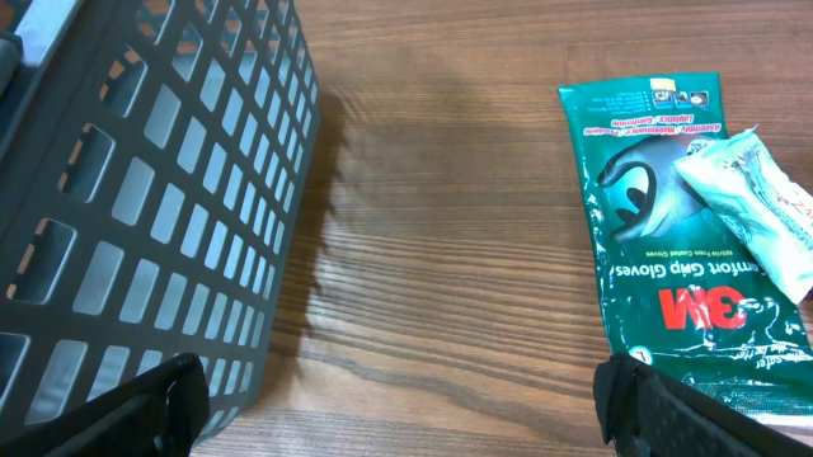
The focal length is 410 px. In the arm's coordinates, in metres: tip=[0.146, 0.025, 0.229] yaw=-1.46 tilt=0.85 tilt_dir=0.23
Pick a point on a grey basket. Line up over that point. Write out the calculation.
Grey basket: at (159, 113)
Going straight down, the gripper lands at: (448, 389)
Gap right in the image ≈ -0.113 m
Gap up in the image ≈ 0.108 m
Image right, in the arm's axes = (cos(yaw), sin(yaw)) = (cos(-1.46), sin(-1.46)) = (0.111, -0.994)
Image up, in the arm's axes = (-sin(yaw), cos(yaw)) = (0.994, 0.111)
Move = gap right × image right + gap up × image up = -0.113 × (0.111, -0.994) + 0.108 × (0.994, 0.111) = (0.095, 0.124) m
Goal = tip + move = (0.146, 0.025) + (0.095, 0.124) = (0.241, 0.149) m
Distance to move = √(0.095² + 0.124²) = 0.156 m
Lined up before moving (within 0.02 m)? 0.156 ≥ 0.02, so no
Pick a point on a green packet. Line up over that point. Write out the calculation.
Green packet: at (701, 317)
Going straight down, the gripper lands at: (448, 389)
Gap right in the image ≈ 0.189 m
Gap up in the image ≈ 0.050 m
Image right, in the arm's axes = (cos(yaw), sin(yaw)) = (cos(-1.46), sin(-1.46)) = (0.111, -0.994)
Image up, in the arm's axes = (-sin(yaw), cos(yaw)) = (0.994, 0.111)
Move = gap right × image right + gap up × image up = 0.189 × (0.111, -0.994) + 0.050 × (0.994, 0.111) = (0.071, -0.182) m
Goal = tip + move = (0.146, 0.025) + (0.071, -0.182) = (0.217, -0.157) m
Distance to move = √(0.071² + (-0.182)²) = 0.195 m
Lined up before moving (within 0.02 m)? 0.195 ≥ 0.02, so no
